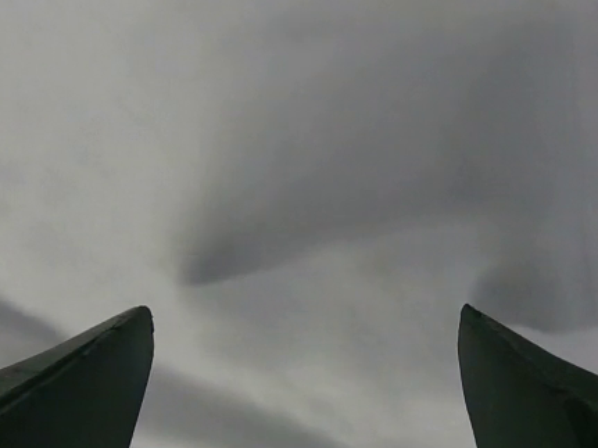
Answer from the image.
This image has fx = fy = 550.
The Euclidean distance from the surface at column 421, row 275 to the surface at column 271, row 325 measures 0.048m.
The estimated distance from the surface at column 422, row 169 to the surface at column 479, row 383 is 0.053m.
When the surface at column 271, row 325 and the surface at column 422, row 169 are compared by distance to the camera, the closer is the surface at column 422, row 169.
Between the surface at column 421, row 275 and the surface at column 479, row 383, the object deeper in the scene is the surface at column 421, row 275.
